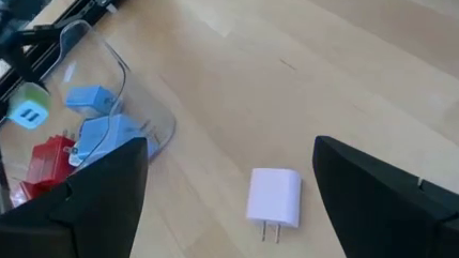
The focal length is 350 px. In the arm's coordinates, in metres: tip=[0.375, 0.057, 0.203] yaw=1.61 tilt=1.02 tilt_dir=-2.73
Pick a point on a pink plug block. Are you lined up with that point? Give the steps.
Pink plug block: at (276, 197)
Where the gripper would land, going straight down: (357, 243)
Offset right in the image ≈ -0.052 m
Offset up in the image ≈ 0.036 m
Image right, in the arm's axes = (cos(yaw), sin(yaw)) = (cos(1.61), sin(1.61)) = (-0.039, 0.999)
Image up, in the arm's axes = (-sin(yaw), cos(yaw)) = (-0.999, -0.039)
Move = offset right × image right + offset up × image up = -0.052 × (-0.039, 0.999) + 0.036 × (-0.999, -0.039) = (-0.034, -0.053) m
Target = tip + move = (0.375, 0.057) + (-0.034, -0.053) = (0.341, 0.004) m
Length of the move = √((-0.034)² + (-0.053)²) = 0.063 m
Lined up (within 0.02 m)? 0.063 ≥ 0.02, so no
